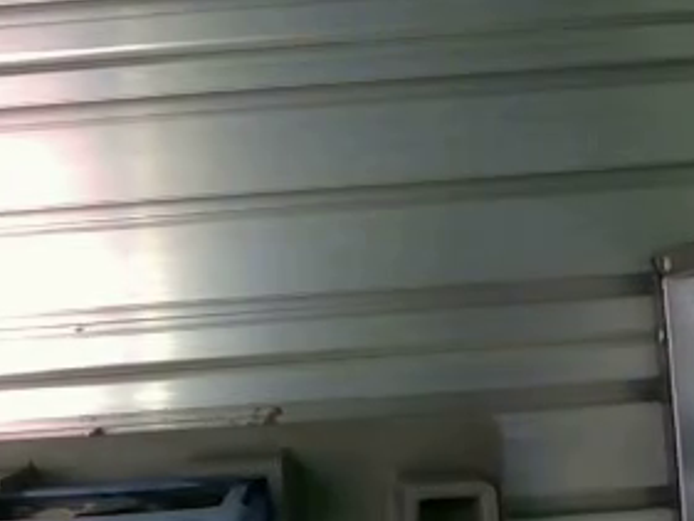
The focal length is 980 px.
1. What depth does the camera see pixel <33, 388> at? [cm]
The depth is 35.9 cm.
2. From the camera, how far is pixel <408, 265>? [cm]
36.9 cm.
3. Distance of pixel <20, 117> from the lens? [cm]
I'd estimate 36.7 cm.
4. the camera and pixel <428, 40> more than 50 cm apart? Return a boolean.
false
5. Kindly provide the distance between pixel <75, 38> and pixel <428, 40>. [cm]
approx 13.5 cm
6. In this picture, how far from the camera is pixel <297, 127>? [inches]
It's about 14.6 in away.
